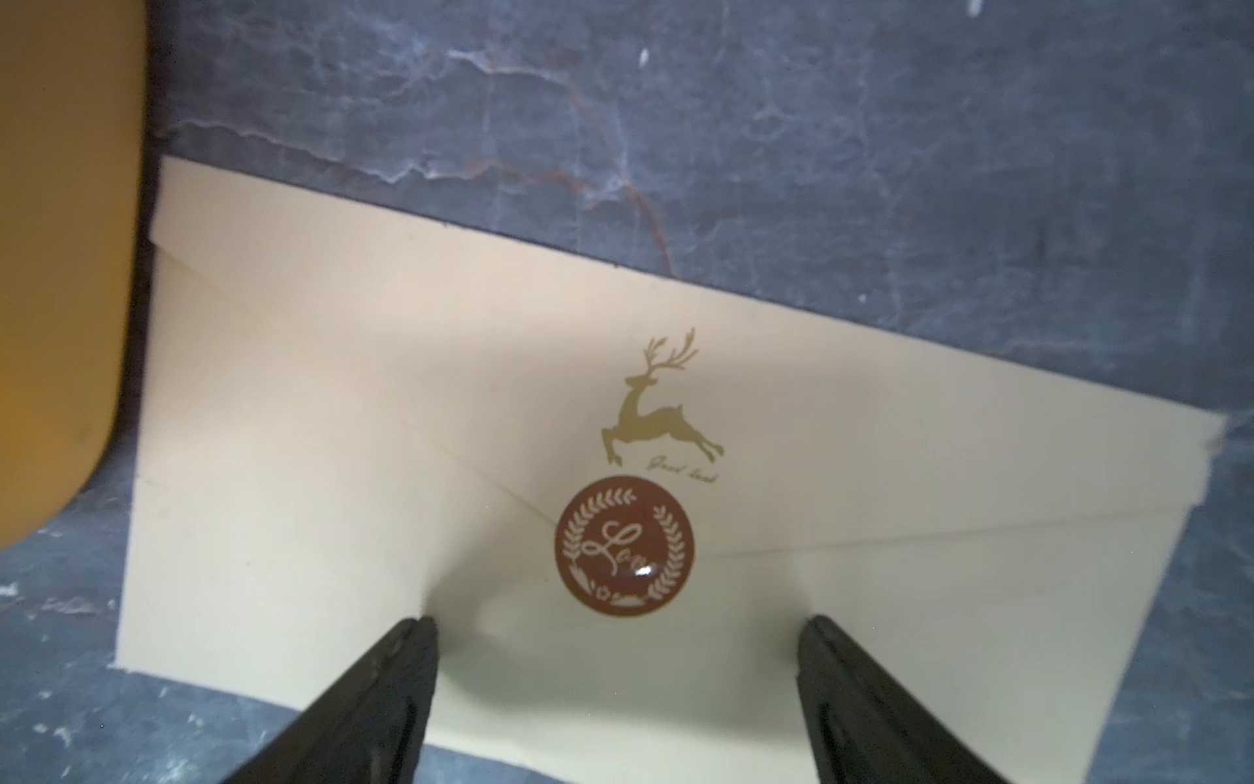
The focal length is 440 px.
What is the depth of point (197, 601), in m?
0.102
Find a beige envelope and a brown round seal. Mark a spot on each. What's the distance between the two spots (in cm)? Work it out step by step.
Beige envelope: pixel (339, 441), depth ≈ 9.6 cm
Brown round seal: pixel (624, 547), depth ≈ 9.6 cm
Gap across the image ≈ 6.6 cm
Depth gap = 9.6 − 9.6 = 0.0 cm
Straight-line distance = √(gap across the image² + depth gap²) = √(6.6² + 0.0²) = 6.6 cm
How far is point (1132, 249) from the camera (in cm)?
8.5
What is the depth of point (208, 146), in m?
0.091
